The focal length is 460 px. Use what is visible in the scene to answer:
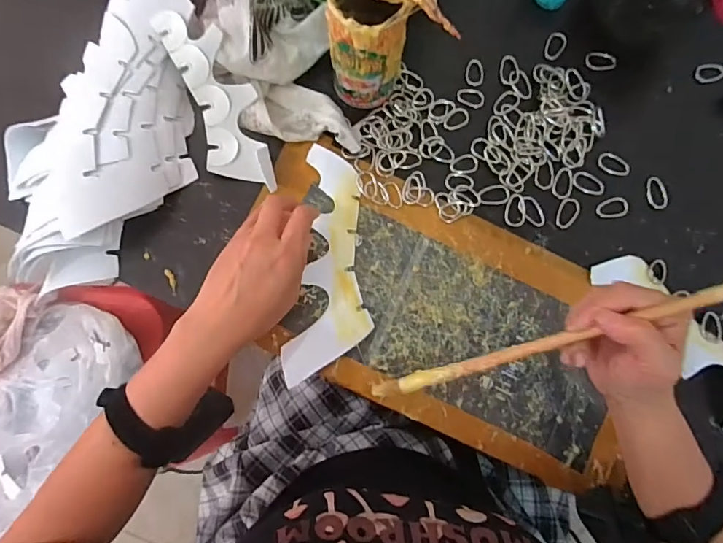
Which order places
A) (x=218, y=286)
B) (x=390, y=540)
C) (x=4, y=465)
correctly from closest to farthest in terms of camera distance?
(x=390, y=540)
(x=218, y=286)
(x=4, y=465)

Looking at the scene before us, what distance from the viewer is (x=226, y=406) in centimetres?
42.7

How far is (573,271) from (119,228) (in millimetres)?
449

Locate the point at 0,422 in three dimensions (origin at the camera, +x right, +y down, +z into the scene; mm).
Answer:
(-457, 190, 579)

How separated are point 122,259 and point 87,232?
1.81 inches

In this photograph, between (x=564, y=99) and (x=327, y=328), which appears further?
(x=564, y=99)

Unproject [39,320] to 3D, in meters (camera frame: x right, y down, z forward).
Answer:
(-0.461, 0.070, 0.657)

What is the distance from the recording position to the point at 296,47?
17.88 inches

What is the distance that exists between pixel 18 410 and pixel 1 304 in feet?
0.496

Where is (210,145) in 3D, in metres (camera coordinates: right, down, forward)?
(-0.148, -0.123, 0.452)

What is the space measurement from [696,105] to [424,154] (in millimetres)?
318

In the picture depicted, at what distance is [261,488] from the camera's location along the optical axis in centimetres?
50.9

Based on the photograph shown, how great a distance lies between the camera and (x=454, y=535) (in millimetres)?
302

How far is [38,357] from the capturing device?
569mm

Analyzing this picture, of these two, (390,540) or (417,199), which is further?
(417,199)

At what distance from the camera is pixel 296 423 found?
1.801 ft

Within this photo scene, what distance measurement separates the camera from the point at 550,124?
49.1 centimetres

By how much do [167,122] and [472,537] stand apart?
433mm

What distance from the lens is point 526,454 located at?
0.440 meters

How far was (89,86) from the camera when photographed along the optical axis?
1.416ft

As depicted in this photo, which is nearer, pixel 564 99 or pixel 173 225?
pixel 173 225

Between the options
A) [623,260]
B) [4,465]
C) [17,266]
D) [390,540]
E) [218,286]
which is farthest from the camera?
[4,465]

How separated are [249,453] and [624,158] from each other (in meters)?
0.533
